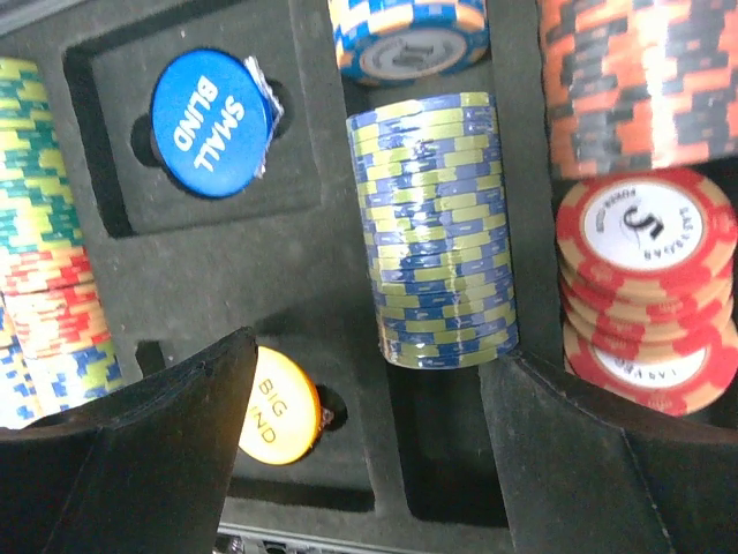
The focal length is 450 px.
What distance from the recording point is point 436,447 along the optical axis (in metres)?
0.166

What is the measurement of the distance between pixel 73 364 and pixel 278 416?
0.267 feet

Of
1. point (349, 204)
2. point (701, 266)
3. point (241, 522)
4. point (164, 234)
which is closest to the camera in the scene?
point (701, 266)

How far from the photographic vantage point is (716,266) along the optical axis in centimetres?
10.2

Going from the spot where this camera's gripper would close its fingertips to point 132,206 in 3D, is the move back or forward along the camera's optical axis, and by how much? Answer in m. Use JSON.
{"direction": "forward", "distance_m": 0.026}

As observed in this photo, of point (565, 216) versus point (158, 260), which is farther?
point (158, 260)

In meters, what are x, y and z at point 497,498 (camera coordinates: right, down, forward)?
(0.044, 0.074, 0.153)

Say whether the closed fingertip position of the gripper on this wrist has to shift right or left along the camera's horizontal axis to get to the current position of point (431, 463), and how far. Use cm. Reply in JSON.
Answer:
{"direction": "right", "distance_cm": 2.4}

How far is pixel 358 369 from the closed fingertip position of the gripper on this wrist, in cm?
1.0

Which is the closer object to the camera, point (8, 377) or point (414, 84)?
point (414, 84)

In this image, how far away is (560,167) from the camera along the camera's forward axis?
0.106 m

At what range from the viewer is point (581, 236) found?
0.379 ft

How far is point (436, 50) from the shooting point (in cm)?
11.4

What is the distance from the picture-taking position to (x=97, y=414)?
0.079 metres

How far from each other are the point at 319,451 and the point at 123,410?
104mm

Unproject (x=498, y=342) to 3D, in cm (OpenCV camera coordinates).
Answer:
(3.3, 1.6, 11.6)

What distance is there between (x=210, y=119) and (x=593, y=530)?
0.158 m

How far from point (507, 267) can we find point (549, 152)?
3.0 centimetres

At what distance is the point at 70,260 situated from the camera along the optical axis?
16.8cm

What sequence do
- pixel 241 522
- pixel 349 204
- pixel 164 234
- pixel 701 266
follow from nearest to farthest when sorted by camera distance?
1. pixel 701 266
2. pixel 349 204
3. pixel 164 234
4. pixel 241 522

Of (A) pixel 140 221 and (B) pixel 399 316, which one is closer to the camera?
(B) pixel 399 316

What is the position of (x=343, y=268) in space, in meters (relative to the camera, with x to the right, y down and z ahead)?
(-0.008, -0.004, 0.137)

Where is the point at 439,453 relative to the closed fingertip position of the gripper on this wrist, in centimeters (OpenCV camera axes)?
(2.7, 4.3, 1.7)

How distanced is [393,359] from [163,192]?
110 mm

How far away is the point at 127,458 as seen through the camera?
7.1 cm

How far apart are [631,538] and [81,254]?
0.617 ft

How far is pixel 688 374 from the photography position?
0.109m
